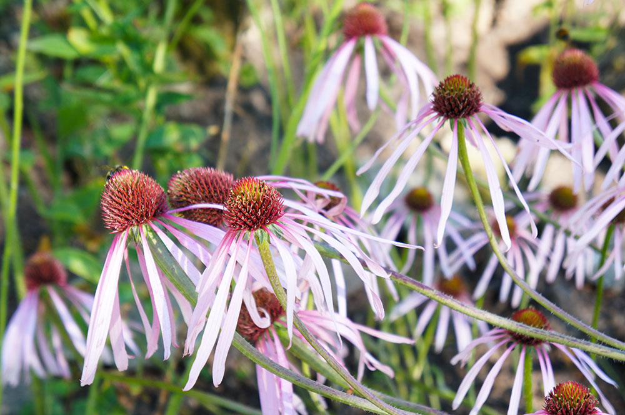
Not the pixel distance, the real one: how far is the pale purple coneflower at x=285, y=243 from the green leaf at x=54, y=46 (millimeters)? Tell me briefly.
Estimated: 316 millimetres.
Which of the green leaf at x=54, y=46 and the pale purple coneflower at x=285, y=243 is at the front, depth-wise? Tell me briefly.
I'd say the pale purple coneflower.
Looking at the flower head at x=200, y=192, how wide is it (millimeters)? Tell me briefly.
My estimate is 27 millimetres.
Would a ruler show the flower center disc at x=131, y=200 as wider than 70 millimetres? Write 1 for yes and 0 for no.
0
